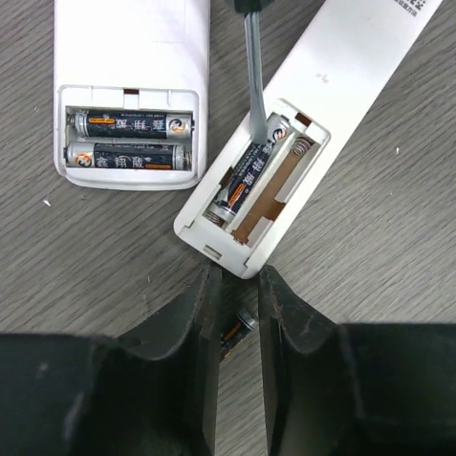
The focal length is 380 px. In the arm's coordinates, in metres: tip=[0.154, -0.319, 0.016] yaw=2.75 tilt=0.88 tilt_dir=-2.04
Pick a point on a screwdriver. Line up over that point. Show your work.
Screwdriver: pixel (254, 64)
Where the gripper would land: (240, 274)
Error right in the picture: about 0.002 m
Error up in the picture: about 0.068 m
Picture right, in the arm's axes = (cos(yaw), sin(yaw)) = (cos(2.75), sin(2.75)) = (-0.924, 0.382)
Picture up, in the arm's axes = (-sin(yaw), cos(yaw)) = (-0.382, -0.924)
Move = error right * picture right + error up * picture up = 0.002 * (-0.924, 0.382) + 0.068 * (-0.382, -0.924) = (-0.028, -0.062) m
Target = tip + move = (0.154, -0.319) + (-0.028, -0.062) = (0.126, -0.381) m
Length of the move = sqrt((-0.028)^2 + (-0.062)^2) = 0.068 m
Already lined up (within 0.02 m)? 0.068 >= 0.02, so no
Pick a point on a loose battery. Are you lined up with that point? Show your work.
Loose battery: pixel (236, 328)
Where the gripper would land: (240, 274)
Error right in the picture: about -0.001 m
Error up in the picture: about -0.022 m
Picture right, in the arm's axes = (cos(yaw), sin(yaw)) = (cos(2.75), sin(2.75)) = (-0.924, 0.382)
Picture up, in the arm's axes = (-sin(yaw), cos(yaw)) = (-0.382, -0.924)
Move = error right * picture right + error up * picture up = -0.001 * (-0.924, 0.382) + (-0.022) * (-0.382, -0.924) = (0.009, 0.020) m
Target = tip + move = (0.154, -0.319) + (0.009, 0.020) = (0.163, -0.299) m
Length of the move = sqrt(0.009^2 + 0.020^2) = 0.022 m
Lined up (within 0.02 m)? 0.022 >= 0.02, so no
